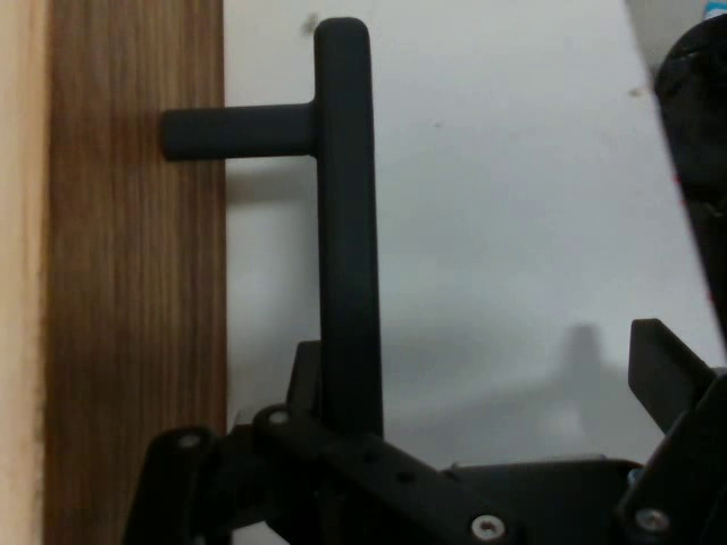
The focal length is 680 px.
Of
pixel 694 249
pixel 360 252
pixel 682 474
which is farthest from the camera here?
pixel 694 249

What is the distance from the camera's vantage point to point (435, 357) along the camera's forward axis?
227 millimetres

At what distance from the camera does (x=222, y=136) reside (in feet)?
0.571

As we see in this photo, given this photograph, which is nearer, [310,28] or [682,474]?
[682,474]

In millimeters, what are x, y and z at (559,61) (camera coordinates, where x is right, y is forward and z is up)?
(67, 237, 72)

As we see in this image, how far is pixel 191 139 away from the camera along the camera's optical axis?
17.4 centimetres

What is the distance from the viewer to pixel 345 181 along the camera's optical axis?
0.523 ft

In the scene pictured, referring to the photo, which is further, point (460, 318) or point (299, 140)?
point (460, 318)

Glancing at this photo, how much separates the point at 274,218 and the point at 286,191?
1.0cm

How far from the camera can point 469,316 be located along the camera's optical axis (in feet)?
0.747

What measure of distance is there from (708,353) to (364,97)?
0.139 metres

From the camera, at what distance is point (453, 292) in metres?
0.229

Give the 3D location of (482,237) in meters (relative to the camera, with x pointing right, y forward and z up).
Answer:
(0.040, 0.231, 0.011)

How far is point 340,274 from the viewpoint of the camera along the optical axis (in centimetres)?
15.7

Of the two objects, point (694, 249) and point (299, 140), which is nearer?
point (299, 140)

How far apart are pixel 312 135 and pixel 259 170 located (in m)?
0.072

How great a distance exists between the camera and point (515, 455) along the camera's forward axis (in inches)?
8.77

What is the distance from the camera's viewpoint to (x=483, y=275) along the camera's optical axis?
22.9 cm

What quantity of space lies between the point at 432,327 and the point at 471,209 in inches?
1.67

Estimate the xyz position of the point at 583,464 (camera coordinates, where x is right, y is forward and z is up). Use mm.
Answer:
(37, 116, -33)

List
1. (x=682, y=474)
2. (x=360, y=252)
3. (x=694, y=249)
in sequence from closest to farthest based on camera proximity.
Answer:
(x=682, y=474) < (x=360, y=252) < (x=694, y=249)

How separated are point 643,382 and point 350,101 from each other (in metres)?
0.101

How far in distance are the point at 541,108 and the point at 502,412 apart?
0.103 metres
